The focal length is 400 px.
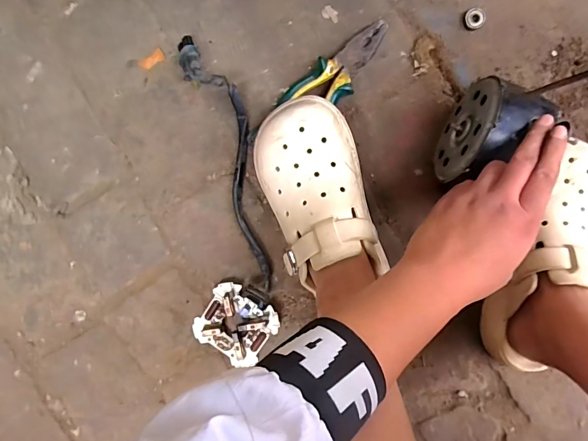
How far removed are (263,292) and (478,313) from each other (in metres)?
0.256

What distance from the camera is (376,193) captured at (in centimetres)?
46.2

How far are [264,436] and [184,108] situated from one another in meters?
0.376

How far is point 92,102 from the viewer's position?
1.523 feet

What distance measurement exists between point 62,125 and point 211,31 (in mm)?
208

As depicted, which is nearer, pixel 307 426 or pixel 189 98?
pixel 307 426

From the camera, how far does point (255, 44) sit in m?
0.451

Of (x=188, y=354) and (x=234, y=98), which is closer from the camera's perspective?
(x=234, y=98)

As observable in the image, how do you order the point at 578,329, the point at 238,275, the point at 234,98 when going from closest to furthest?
the point at 578,329, the point at 234,98, the point at 238,275

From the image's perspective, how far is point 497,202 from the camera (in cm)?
31.2

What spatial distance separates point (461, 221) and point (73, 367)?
0.488 meters

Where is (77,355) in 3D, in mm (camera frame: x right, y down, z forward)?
(-273, 171, 499)

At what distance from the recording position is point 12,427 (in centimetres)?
50.0

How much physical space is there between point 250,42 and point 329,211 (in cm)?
22.5

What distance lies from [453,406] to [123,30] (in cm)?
59.8

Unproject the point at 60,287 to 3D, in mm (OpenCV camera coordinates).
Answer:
(-293, 84, 496)

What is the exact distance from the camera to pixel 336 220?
14.43 inches

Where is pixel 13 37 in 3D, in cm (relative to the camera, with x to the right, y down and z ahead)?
(-32.3, -21.0, 45.6)

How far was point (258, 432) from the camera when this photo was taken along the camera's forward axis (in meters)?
0.185

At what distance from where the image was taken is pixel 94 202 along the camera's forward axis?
18.71 inches

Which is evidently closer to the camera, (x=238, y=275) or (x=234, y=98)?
(x=234, y=98)

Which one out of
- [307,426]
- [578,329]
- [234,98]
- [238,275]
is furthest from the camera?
[238,275]

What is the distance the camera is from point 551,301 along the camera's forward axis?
1.220 ft
